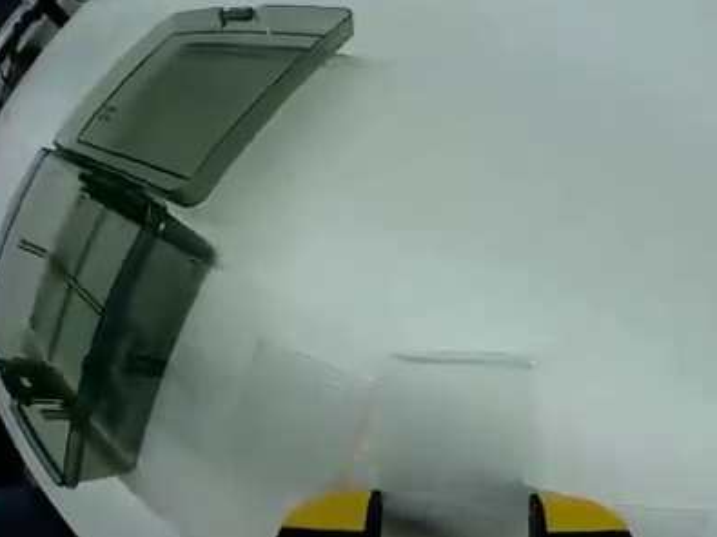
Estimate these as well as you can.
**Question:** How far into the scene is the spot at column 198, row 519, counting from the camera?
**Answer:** 127 millimetres.

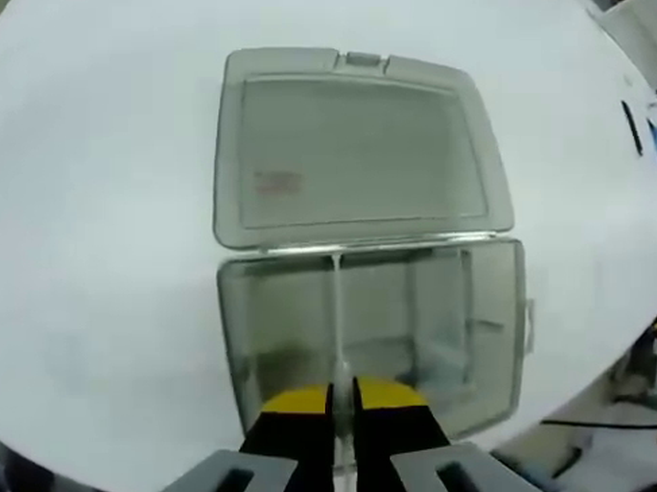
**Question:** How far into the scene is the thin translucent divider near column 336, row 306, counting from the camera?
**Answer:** 166 millimetres.

